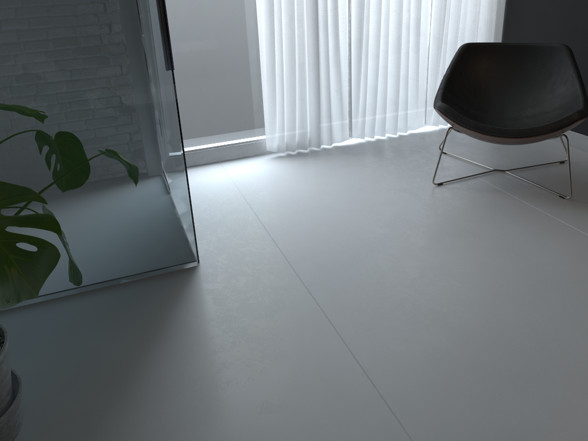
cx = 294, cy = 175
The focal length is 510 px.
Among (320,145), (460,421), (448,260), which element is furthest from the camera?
(320,145)

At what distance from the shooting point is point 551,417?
1.38 meters

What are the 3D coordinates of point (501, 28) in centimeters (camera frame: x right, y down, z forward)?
(150, -106, 367)

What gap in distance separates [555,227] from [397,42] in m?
1.63

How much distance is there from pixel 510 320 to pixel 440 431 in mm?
569

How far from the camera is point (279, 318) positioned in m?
1.83

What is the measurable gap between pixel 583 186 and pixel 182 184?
6.96ft

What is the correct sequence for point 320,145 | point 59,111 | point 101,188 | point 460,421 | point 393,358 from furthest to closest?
point 320,145, point 101,188, point 59,111, point 393,358, point 460,421

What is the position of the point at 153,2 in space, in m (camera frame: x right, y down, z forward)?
(-0.49, -0.60, 1.77)

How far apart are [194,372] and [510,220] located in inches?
64.2

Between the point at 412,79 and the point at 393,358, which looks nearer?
the point at 393,358

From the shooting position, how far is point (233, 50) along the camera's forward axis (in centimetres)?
318

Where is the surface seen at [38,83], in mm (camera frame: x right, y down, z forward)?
(-870, -312, 1728)

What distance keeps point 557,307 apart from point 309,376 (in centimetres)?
94

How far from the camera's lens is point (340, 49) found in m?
3.32

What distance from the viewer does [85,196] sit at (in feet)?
6.28

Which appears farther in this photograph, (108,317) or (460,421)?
(108,317)

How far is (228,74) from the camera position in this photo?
10.6 ft

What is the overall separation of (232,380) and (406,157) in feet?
6.76

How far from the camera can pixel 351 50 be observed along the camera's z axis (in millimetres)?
3319

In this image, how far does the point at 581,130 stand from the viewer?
126 inches

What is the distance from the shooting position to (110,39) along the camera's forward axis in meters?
1.76

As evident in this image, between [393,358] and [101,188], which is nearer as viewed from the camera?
[393,358]
